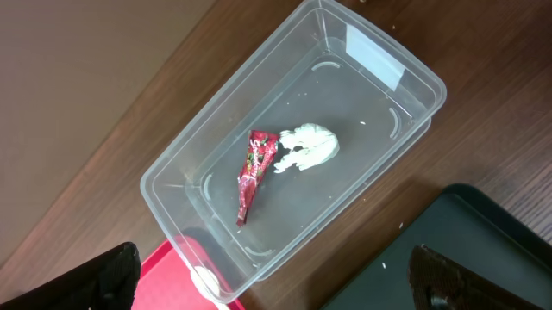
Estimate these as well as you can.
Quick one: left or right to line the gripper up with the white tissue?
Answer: Right
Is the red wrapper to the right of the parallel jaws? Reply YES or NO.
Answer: NO
